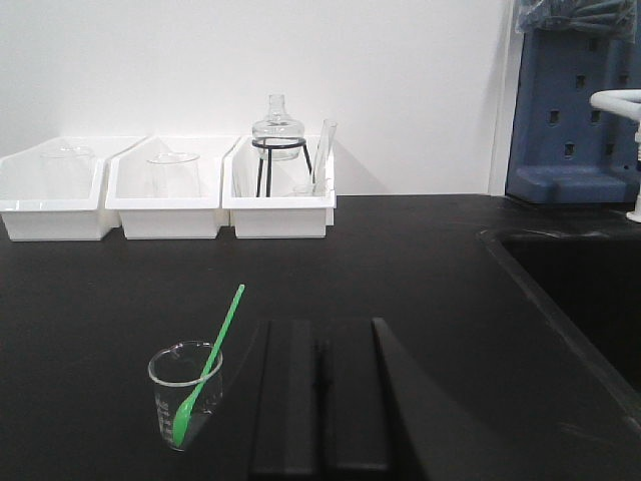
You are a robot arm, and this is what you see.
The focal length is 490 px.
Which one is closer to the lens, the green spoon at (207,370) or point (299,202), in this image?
The green spoon at (207,370).
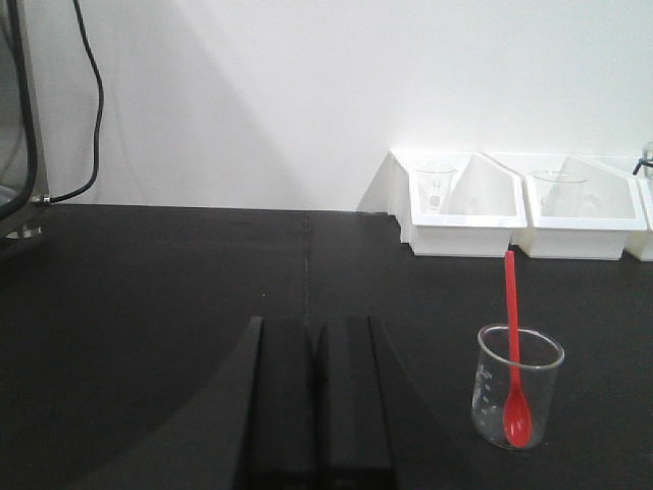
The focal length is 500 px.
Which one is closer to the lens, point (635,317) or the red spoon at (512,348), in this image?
The red spoon at (512,348).
